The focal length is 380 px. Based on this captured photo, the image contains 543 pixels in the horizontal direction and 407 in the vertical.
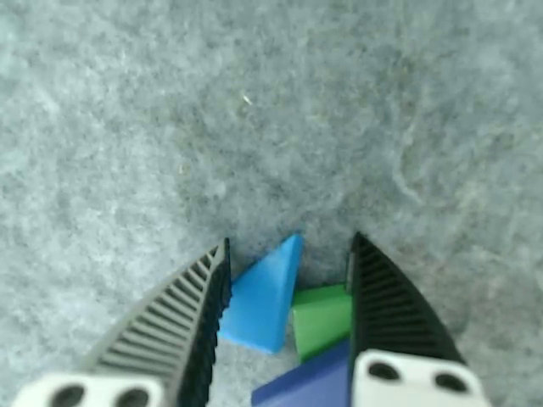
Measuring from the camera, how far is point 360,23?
0.097 meters

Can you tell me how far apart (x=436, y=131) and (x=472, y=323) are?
0.214 feet

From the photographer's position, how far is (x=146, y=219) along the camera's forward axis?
11.3 cm

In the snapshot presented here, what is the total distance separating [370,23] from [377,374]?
0.267 feet

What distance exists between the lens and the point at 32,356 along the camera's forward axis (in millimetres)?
130

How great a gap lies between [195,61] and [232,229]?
4.7 cm

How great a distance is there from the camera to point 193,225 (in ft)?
0.373

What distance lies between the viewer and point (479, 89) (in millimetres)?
101

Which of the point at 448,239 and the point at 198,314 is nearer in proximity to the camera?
the point at 198,314

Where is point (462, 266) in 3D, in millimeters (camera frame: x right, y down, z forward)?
(59, 19, 118)

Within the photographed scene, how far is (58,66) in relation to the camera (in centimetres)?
10.0

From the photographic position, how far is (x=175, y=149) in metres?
0.107

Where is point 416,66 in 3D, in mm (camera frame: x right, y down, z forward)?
(38, -36, 100)

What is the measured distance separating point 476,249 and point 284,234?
0.058 meters

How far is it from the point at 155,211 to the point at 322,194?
49 millimetres

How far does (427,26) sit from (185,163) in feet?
0.237

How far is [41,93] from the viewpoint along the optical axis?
0.335 ft

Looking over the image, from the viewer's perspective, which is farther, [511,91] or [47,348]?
[47,348]

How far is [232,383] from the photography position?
0.133 meters

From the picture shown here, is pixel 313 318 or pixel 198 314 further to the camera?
pixel 313 318

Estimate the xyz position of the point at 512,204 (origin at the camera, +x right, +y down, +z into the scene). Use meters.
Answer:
(0.070, 0.000, 0.112)
